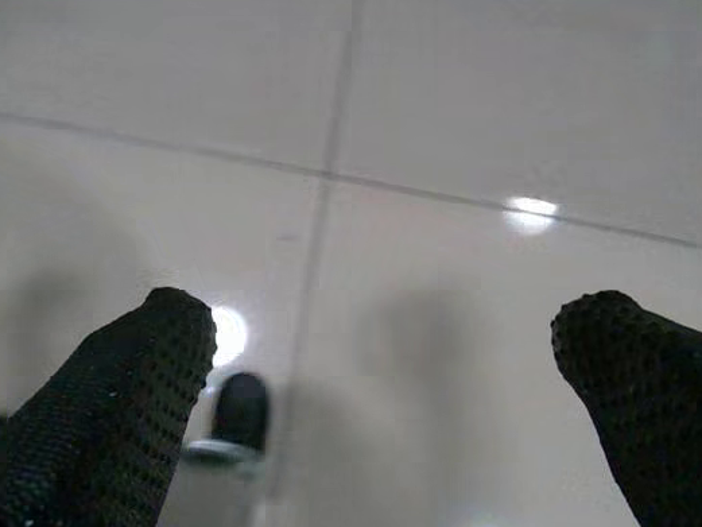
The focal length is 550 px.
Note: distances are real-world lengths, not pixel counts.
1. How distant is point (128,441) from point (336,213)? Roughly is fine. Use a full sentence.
The estimated distance from point (128,441) to point (336,213) is 57 cm.
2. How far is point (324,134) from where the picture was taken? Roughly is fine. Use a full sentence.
Relative to the camera, point (324,134) sits at a depth of 64 cm.
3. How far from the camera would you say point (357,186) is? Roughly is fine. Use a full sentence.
Point (357,186) sits 64 cm from the camera.
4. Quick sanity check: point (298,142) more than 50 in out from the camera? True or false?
false
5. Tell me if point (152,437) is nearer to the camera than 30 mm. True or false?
false
